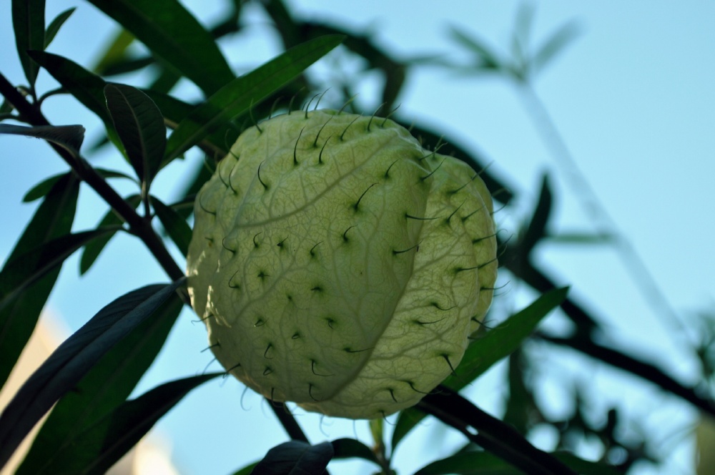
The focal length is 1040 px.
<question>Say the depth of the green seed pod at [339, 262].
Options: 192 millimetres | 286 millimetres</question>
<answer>192 millimetres</answer>
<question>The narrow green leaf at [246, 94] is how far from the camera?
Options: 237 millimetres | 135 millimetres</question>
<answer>237 millimetres</answer>
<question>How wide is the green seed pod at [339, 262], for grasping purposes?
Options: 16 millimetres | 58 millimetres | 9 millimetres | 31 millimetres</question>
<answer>58 millimetres</answer>
